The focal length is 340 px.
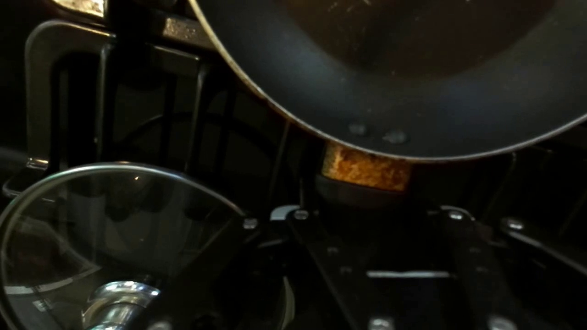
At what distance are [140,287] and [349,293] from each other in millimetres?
166

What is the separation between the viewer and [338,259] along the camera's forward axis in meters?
0.094

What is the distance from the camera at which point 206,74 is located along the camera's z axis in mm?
180

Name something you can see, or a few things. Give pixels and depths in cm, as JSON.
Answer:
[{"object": "lid", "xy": [151, 215], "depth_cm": 20.6}]

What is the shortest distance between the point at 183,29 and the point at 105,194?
0.106m

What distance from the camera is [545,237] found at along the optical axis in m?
0.112

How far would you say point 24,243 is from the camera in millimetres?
211

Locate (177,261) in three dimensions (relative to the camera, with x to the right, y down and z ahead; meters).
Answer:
(-0.077, 0.062, 0.218)

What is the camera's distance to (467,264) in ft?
0.303

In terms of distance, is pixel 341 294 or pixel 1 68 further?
pixel 1 68

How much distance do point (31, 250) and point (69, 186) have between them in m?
0.059

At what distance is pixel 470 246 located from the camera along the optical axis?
0.100 metres

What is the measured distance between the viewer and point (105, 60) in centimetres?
17.5

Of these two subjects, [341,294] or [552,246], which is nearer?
[341,294]

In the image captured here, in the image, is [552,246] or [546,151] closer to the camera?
[552,246]

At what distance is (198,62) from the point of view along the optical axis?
19.6cm

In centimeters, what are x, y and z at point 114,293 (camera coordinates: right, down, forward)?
(-10.5, 7.4, 19.5)

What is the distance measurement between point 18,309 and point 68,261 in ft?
0.167
